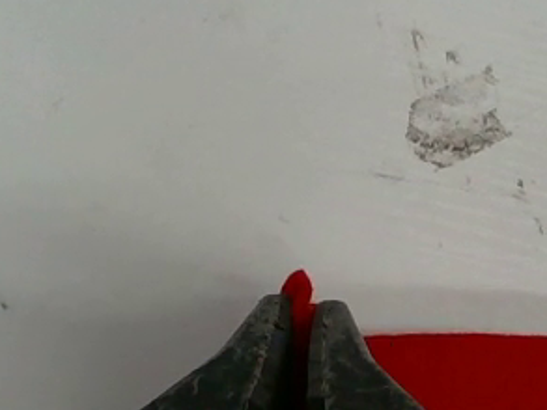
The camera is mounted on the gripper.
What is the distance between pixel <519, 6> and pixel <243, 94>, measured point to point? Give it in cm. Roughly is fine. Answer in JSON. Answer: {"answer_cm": 8}
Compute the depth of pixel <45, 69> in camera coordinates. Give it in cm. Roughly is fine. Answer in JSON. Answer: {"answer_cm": 20}
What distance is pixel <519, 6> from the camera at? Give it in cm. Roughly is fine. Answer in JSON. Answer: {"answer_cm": 20}
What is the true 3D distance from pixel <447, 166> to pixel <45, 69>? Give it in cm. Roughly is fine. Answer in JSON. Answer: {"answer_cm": 11}
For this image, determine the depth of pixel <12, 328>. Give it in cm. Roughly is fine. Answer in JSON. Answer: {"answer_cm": 18}
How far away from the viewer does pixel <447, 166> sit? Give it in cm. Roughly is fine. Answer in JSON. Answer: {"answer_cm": 19}
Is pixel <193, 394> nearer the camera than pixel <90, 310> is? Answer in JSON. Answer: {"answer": true}
